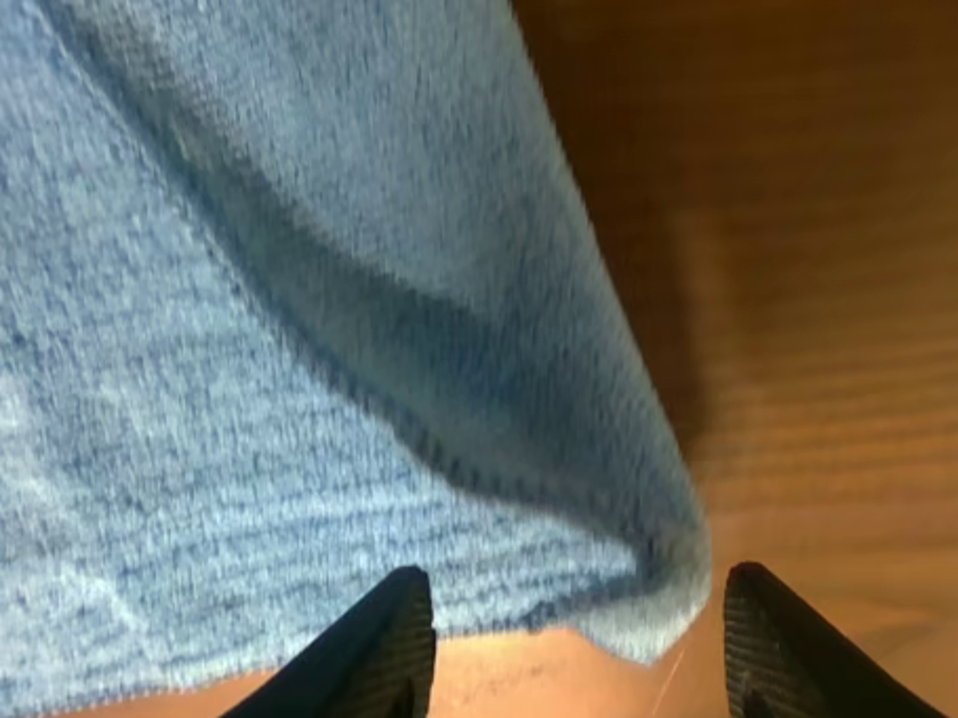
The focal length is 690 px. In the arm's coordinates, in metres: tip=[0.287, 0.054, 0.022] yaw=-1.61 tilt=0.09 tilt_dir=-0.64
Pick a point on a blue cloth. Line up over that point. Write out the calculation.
Blue cloth: at (274, 377)
Going straight down, the gripper lands at: (562, 514)
Offset right in the picture: about -0.047 m
Offset up in the picture: about 0.025 m
Picture right, in the arm's axes = (cos(yaw), sin(yaw)) = (cos(-1.61), sin(-1.61)) = (-0.039, -0.999)
Picture up, in the arm's axes = (-sin(yaw), cos(yaw)) = (0.999, -0.039)
Move = offset right * picture right + offset up * picture up = -0.047 * (-0.039, -0.999) + 0.025 * (0.999, -0.039) = (0.027, 0.046) m
New position = tip + move = (0.287, 0.054) + (0.027, 0.046) = (0.314, 0.100) m
Length of the move = sqrt(0.027^2 + 0.046^2) = 0.053 m
Lined up before moving (within 0.02 m)? 0.053 >= 0.02, so no
